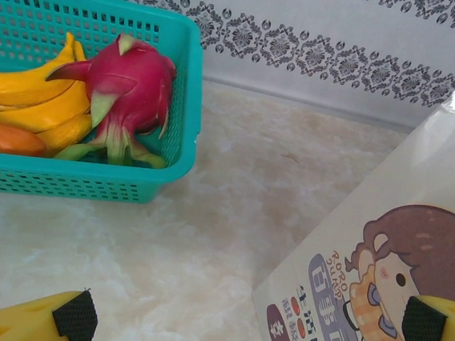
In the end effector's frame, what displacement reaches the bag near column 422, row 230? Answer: right by 2.8 in; up by 0.1 in; forward by 1.6 in
